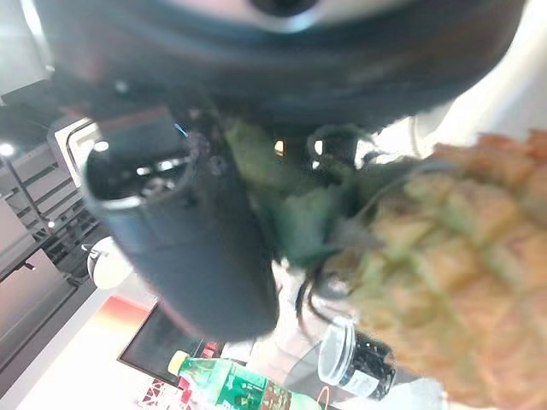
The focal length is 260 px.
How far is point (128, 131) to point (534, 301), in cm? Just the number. 11.5
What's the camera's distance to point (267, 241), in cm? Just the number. 7.7
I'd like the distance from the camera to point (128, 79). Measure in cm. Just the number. 4.5
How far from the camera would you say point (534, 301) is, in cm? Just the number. 7.2
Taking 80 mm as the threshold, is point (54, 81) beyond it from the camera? nope
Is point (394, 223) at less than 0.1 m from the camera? yep
